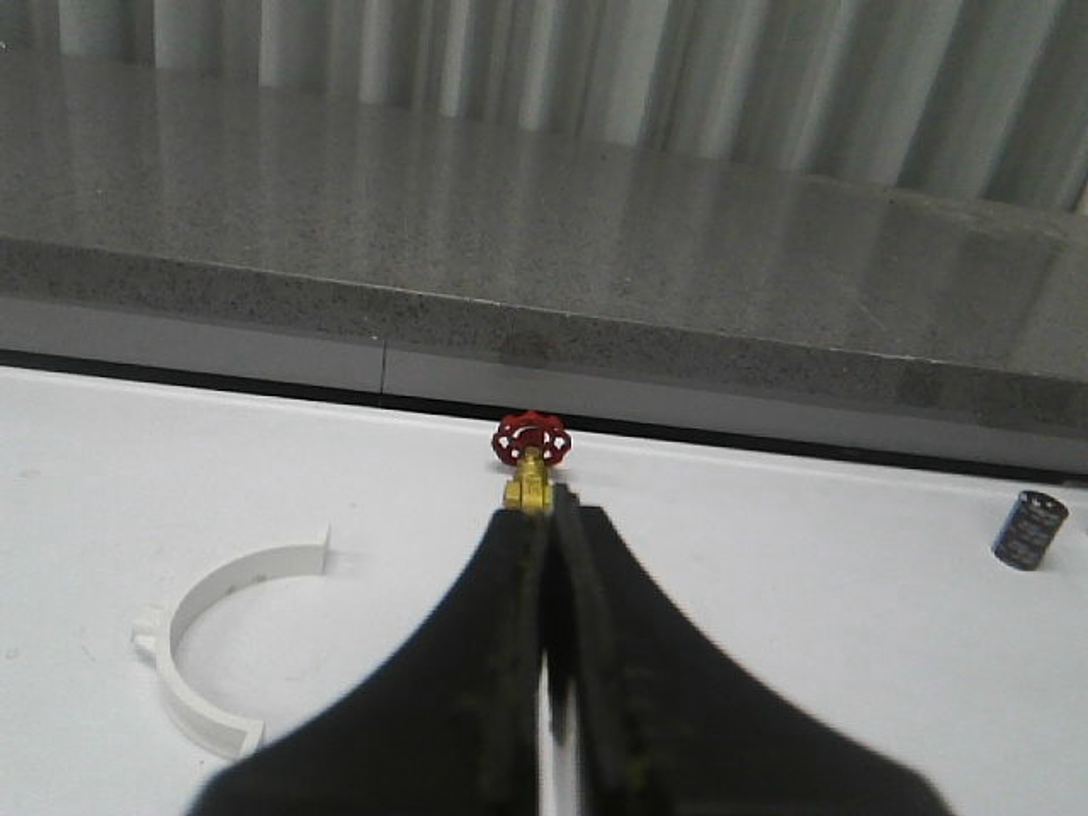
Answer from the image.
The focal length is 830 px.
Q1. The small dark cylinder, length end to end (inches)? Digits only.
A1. 2.1

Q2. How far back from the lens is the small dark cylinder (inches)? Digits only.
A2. 21.1

